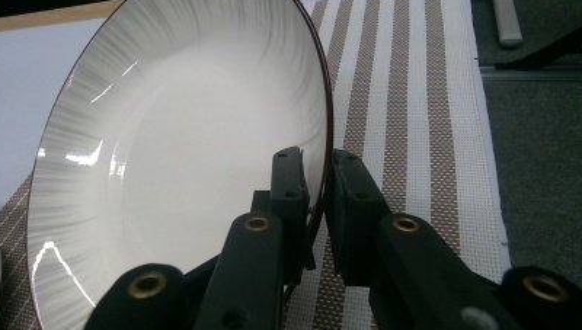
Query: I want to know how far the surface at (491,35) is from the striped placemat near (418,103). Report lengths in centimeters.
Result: Roughly 132.9 cm.
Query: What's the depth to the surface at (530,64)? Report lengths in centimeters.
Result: 106.1 cm from the camera.
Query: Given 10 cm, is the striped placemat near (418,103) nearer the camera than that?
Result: no
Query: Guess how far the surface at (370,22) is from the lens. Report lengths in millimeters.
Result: 240 mm from the camera.
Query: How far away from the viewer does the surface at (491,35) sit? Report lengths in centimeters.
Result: Approximately 121.5 cm.
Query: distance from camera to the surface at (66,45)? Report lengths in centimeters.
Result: Close to 35.8 cm.
